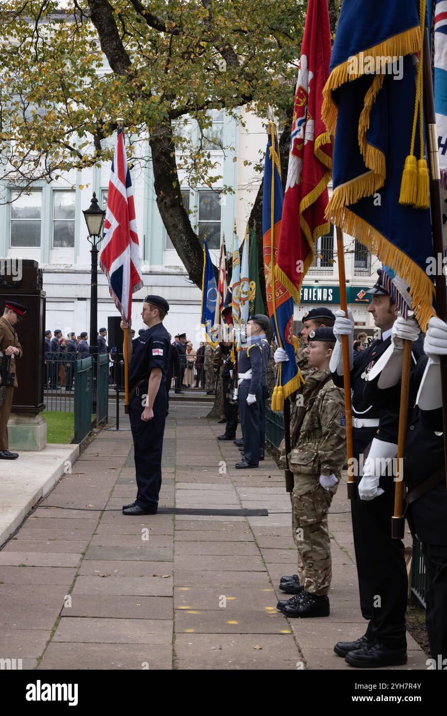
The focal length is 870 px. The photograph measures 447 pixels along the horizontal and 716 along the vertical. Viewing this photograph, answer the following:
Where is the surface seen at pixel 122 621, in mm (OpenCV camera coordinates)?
(-607, 1588, 5203)

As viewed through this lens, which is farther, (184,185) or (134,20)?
(184,185)

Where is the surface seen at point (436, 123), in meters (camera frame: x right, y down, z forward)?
(1.00, -1.10, 4.06)

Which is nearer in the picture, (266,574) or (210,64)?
(266,574)

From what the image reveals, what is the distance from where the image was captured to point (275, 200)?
688cm

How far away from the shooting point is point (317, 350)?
5562 mm

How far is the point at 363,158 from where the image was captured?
3990 mm

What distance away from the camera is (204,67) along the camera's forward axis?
1645 cm

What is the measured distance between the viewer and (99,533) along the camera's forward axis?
24.9 feet

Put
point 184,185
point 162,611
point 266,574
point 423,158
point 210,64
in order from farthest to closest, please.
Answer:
point 184,185, point 210,64, point 266,574, point 162,611, point 423,158

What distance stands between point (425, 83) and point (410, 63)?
350 mm

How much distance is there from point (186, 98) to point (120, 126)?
22.9ft

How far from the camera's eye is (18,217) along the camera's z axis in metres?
35.5

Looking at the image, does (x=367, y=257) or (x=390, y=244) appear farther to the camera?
(x=367, y=257)

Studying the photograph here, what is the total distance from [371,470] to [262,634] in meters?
1.39

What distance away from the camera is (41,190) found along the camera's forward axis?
35.2 metres

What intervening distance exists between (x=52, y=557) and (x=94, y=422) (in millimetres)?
9714

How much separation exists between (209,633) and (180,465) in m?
7.08

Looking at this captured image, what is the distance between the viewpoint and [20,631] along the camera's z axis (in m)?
4.91

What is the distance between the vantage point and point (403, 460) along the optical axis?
3846 millimetres

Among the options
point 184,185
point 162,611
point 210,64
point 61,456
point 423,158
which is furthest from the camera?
point 184,185

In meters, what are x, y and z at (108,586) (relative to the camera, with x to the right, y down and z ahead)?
(-0.79, 1.58, 5.96)

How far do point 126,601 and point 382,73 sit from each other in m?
3.62
